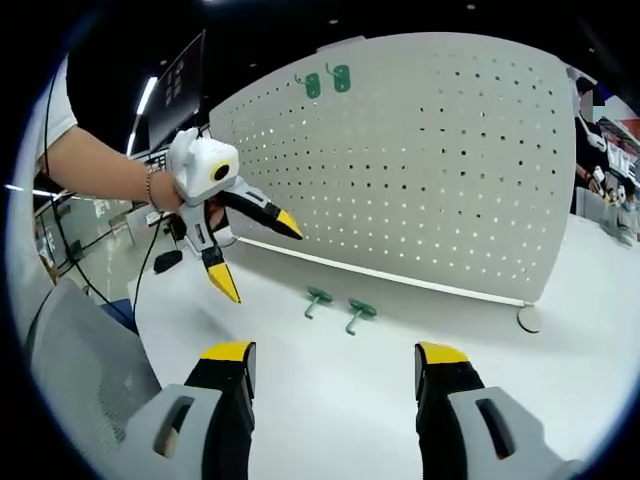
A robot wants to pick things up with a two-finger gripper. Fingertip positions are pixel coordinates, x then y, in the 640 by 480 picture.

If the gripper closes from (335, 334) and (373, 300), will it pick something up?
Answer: Yes

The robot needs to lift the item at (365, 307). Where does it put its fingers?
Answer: [[335, 304], [389, 318]]

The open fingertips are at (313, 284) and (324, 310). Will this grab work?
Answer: No

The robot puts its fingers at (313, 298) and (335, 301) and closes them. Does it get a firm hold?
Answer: No

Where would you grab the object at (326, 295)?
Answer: [[300, 291], [341, 302]]

